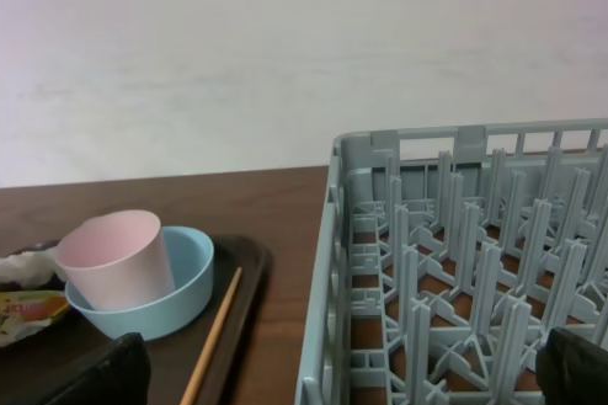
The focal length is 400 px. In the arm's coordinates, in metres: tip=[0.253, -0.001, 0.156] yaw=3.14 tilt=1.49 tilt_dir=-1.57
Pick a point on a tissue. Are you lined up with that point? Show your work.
Tissue: pixel (3, 270)
Going straight down, the gripper lands: below the picture
Error right in the picture ≈ -0.334 m
Error up in the picture ≈ 0.241 m
Picture right, in the arm's axes = (cos(yaw), sin(yaw)) = (cos(3.14), sin(3.14)) = (-1.000, 0.002)
Picture up, in the arm's axes = (-sin(yaw), cos(yaw)) = (-0.002, -1.000)
Move = error right · picture right + error up · picture up = -0.334 · (-1.000, 0.002) + 0.241 · (-0.002, -1.000) = (0.334, -0.242) m
Goal = tip + move = (0.253, -0.001) + (0.334, -0.242) = (0.587, -0.243) m
Length of the move = √(0.334² + (-0.242)²) = 0.412 m
Lined up (within 0.02 m)? 0.412 ≥ 0.02, so no
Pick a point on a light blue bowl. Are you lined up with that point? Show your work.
Light blue bowl: pixel (184, 289)
Going straight down, the gripper lands: below the picture
Error right in the picture ≈ -0.132 m
Error up in the picture ≈ 0.180 m
Picture right, in the arm's axes = (cos(yaw), sin(yaw)) = (cos(3.14), sin(3.14)) = (-1.000, 0.002)
Picture up, in the arm's axes = (-sin(yaw), cos(yaw)) = (-0.002, -1.000)
Move = error right · picture right + error up · picture up = -0.132 · (-1.000, 0.002) + 0.180 · (-0.002, -1.000) = (0.132, -0.180) m
Goal = tip + move = (0.253, -0.001) + (0.132, -0.180) = (0.385, -0.181) m
Length of the move = √(0.132² + (-0.180)²) = 0.223 m
Lined up (within 0.02 m)? 0.223 ≥ 0.02, so no
